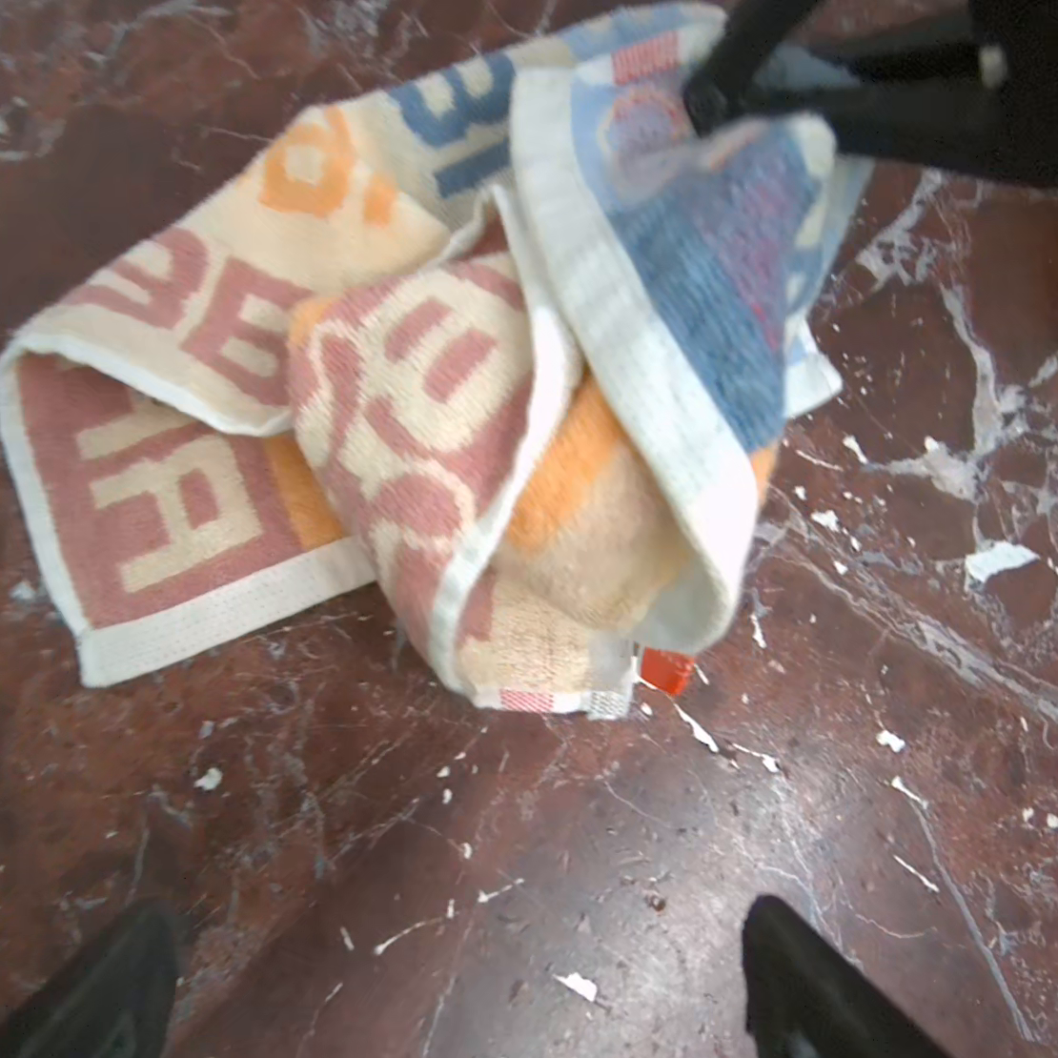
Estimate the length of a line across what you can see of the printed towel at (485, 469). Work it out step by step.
Actual span ≈ 19.3 cm
Edges: (367, 95), (561, 710)
Span in pixels = √((561 - 367)² + (710 - 95)²) = 645 px
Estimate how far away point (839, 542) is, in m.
0.213
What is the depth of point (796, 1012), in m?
0.079
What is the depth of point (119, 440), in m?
0.195
